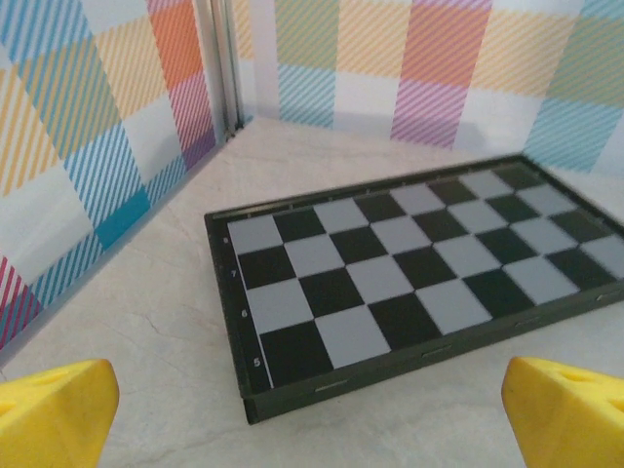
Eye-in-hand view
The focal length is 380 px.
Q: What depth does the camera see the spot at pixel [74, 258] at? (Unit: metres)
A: 0.402 m.
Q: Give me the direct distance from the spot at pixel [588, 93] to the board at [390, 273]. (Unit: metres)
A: 0.357 m.
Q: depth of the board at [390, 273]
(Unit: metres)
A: 0.300 m.
